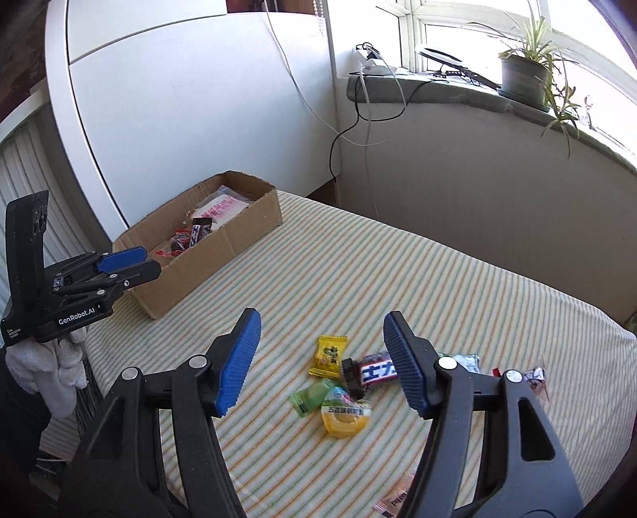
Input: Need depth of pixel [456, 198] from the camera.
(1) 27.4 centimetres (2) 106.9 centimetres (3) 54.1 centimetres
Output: (3)
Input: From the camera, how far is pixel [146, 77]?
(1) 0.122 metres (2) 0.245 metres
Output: (2)
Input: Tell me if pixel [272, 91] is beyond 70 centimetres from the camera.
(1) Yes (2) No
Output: (2)
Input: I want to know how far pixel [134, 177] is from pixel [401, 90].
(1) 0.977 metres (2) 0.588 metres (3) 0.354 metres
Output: (2)
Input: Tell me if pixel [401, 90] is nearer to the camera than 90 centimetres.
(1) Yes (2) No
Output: (1)
